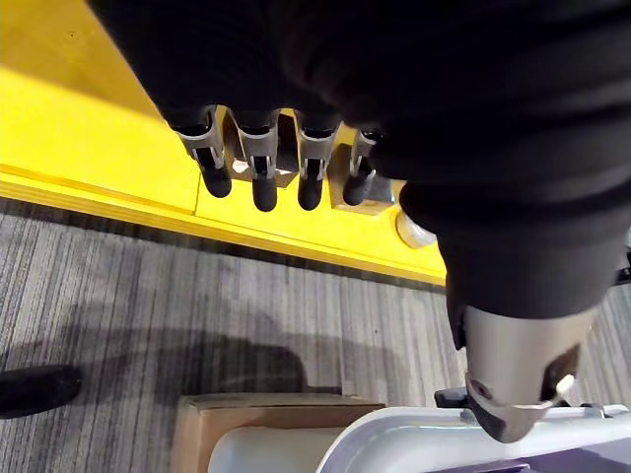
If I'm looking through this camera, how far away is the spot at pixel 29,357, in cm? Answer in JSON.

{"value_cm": 43.4}

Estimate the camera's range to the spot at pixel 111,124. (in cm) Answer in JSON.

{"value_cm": 39.1}

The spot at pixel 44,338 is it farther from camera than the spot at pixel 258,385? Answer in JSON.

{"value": false}

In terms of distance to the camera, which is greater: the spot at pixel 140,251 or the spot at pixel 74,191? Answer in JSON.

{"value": "spot at pixel 140,251"}

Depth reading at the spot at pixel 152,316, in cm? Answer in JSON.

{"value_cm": 52.1}

